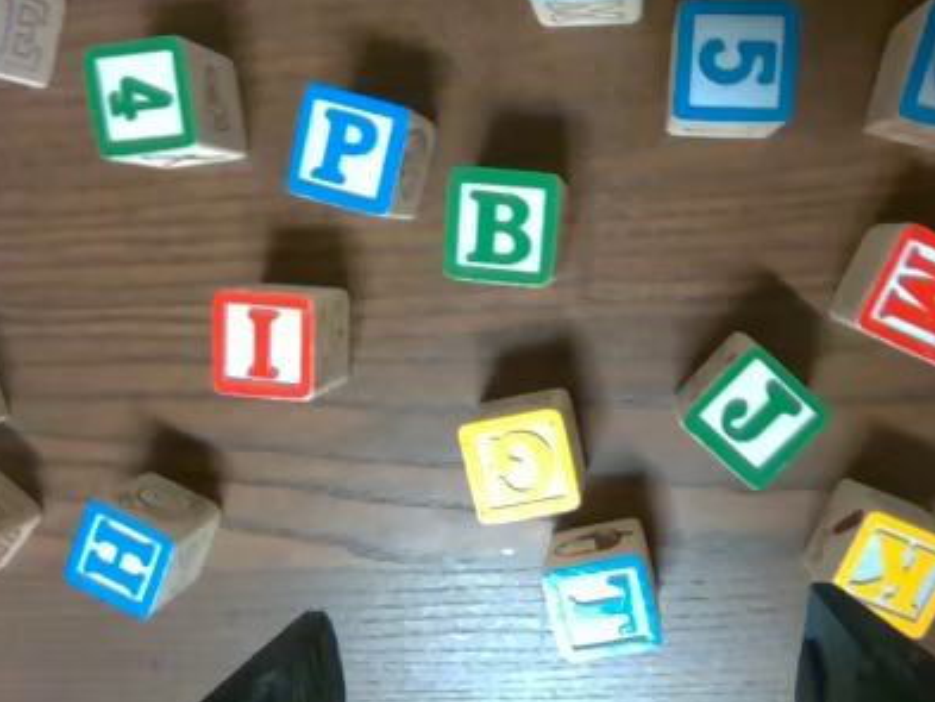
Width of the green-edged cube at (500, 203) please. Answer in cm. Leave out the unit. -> 3.0
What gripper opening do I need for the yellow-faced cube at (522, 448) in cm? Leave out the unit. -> 3.3
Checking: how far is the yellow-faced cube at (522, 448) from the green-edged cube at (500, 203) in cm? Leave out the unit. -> 6.8
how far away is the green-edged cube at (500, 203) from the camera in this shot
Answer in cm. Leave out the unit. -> 20.8
